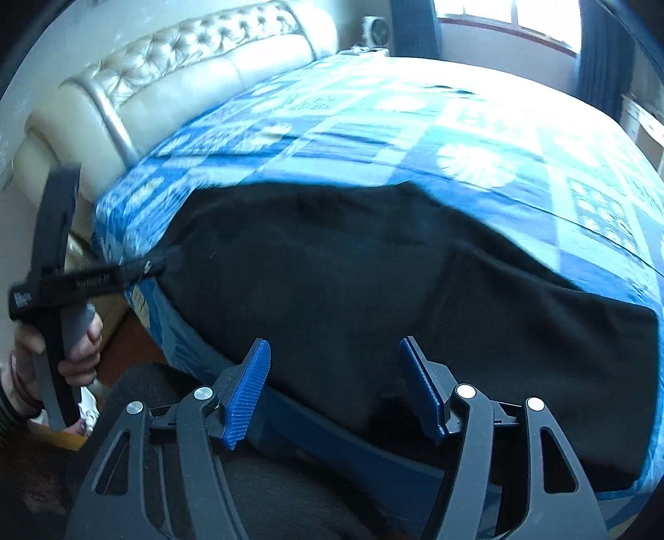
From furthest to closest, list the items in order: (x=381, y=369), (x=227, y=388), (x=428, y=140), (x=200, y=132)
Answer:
(x=200, y=132), (x=428, y=140), (x=381, y=369), (x=227, y=388)

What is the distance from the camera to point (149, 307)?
342 mm

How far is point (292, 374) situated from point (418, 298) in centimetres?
11.0

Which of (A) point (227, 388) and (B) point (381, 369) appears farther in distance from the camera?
(B) point (381, 369)

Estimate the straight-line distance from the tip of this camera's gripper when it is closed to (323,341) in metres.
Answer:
0.058

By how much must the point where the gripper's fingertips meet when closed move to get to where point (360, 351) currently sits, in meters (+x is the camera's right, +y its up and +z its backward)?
(0.017, -0.015, -0.047)

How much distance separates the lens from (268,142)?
462 mm

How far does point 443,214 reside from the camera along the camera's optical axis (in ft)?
0.763

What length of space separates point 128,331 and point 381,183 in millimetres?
1221

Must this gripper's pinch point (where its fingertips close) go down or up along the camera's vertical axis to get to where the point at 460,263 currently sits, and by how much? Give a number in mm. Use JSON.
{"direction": "up", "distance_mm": 50}

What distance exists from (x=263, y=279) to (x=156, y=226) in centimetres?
30.8

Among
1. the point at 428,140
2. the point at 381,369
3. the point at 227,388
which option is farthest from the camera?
the point at 428,140

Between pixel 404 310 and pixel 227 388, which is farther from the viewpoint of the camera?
pixel 404 310

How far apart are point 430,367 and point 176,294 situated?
24.8 centimetres

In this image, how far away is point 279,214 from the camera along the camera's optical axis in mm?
263

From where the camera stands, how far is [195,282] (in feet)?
0.763

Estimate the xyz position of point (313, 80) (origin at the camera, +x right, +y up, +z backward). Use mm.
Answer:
(-93, 825, -823)

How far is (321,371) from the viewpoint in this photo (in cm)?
17.3

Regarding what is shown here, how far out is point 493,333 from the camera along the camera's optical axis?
0.153m

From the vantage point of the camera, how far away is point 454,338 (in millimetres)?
166

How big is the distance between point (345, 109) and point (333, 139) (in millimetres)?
187

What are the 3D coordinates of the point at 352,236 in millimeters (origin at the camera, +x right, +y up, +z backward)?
(16, 40, -237)

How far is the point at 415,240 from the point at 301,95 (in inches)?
29.65

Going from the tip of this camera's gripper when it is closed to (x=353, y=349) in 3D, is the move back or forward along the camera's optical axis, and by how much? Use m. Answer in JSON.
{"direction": "forward", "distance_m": 0.049}

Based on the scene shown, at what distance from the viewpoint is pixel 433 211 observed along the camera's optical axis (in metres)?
0.237

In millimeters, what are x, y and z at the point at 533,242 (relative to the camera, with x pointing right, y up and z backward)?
(216, 40, -214)

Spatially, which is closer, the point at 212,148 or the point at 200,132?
the point at 212,148
